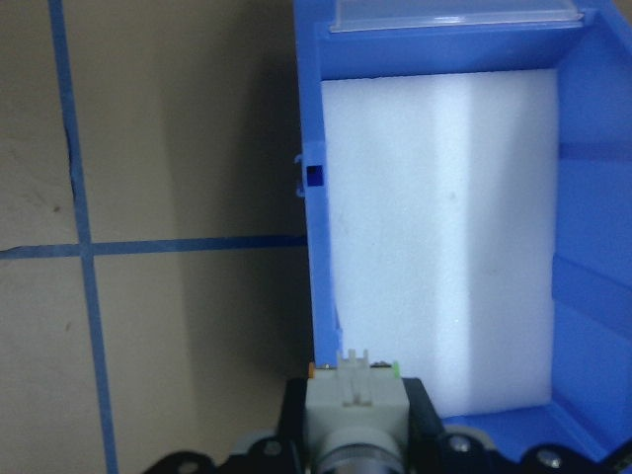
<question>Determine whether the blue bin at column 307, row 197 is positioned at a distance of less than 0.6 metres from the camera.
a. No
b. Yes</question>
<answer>b.</answer>
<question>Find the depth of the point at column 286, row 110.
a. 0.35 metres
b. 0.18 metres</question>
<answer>a.</answer>
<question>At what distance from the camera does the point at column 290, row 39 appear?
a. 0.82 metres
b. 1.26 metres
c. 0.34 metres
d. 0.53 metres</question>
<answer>c.</answer>
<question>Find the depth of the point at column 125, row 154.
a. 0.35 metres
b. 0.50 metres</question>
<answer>a.</answer>
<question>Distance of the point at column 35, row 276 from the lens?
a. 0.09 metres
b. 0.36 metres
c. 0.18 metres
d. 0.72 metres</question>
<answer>b.</answer>
